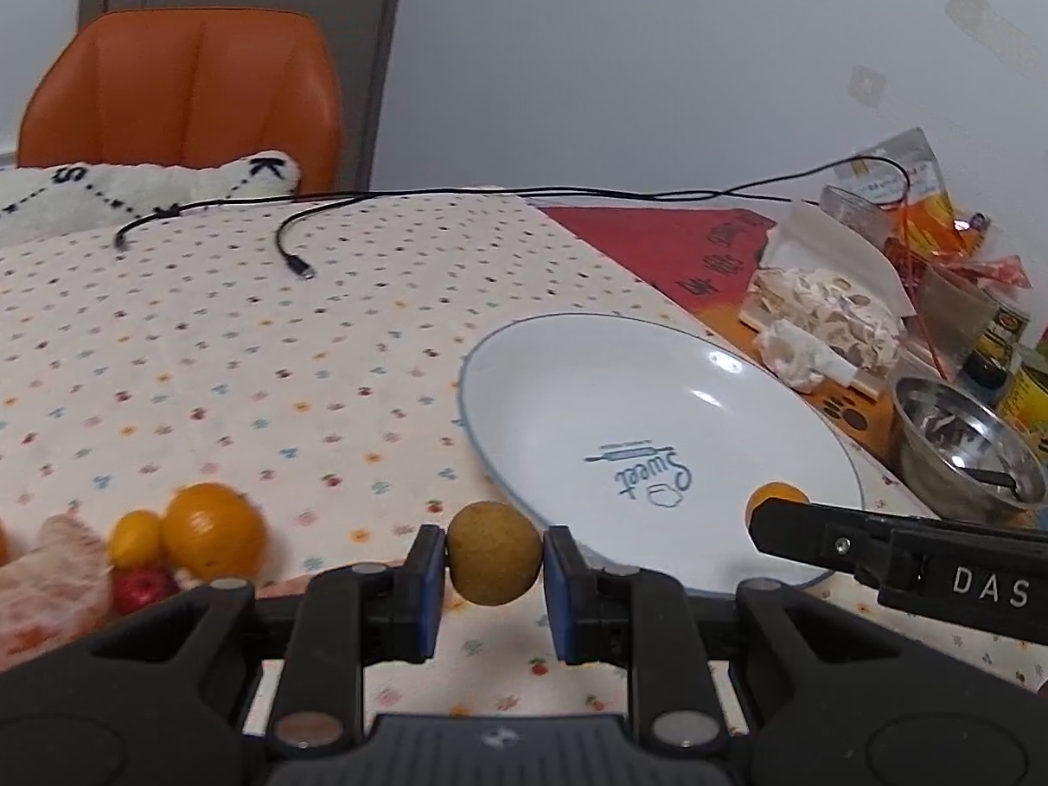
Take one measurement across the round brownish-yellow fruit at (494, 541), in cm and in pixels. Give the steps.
Physical span ≈ 2.6 cm
Opposite edges: (494, 501), (494, 606)
Apparent span = 606 − 501 = 105 px
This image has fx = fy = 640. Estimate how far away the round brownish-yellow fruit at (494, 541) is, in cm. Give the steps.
Depth = focal length × physical span / apparent span = 640 × 2.6 / 105 = 15.8 cm
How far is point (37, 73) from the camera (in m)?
1.109
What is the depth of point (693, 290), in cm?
55.8
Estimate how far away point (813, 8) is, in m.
0.749
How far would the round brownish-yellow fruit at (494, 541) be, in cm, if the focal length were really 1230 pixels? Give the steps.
Depth = focal length × physical span / apparent span = 1230 × 2.6 / 105 = 30.5 cm
